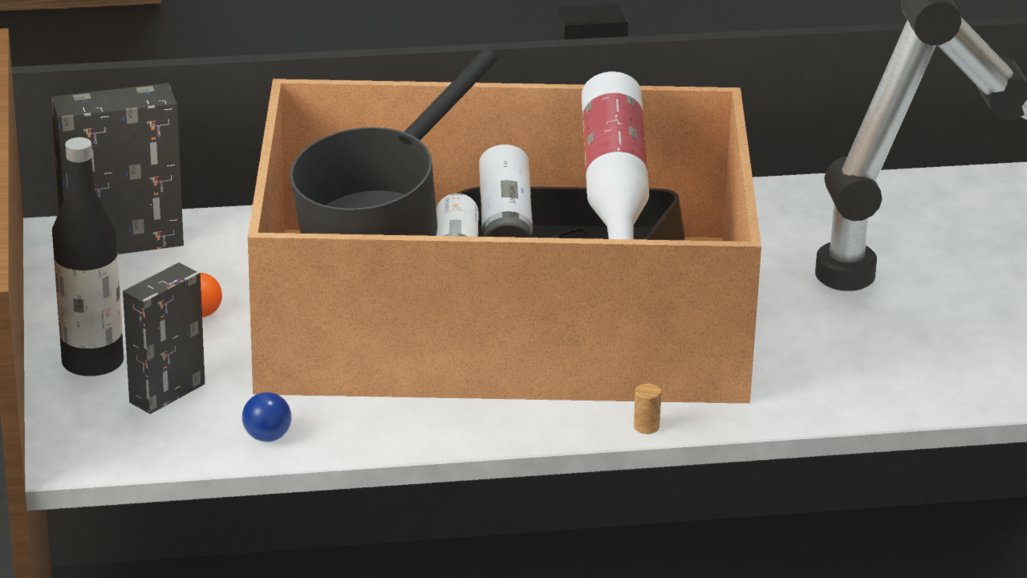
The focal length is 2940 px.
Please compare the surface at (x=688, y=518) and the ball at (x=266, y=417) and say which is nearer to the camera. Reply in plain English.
Going with the ball at (x=266, y=417).

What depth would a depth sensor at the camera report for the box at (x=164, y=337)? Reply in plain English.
3.47 m.

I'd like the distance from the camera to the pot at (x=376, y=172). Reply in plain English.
About 3.60 m.

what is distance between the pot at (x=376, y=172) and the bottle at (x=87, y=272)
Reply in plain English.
That's roughly 0.38 m.

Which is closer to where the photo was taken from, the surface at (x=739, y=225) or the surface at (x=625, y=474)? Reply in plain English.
the surface at (x=739, y=225)

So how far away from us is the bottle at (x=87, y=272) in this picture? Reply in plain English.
3.49 m or so.

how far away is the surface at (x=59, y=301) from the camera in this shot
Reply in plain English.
I'd estimate 3.53 m.

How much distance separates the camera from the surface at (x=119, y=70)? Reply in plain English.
Close to 3.96 m.

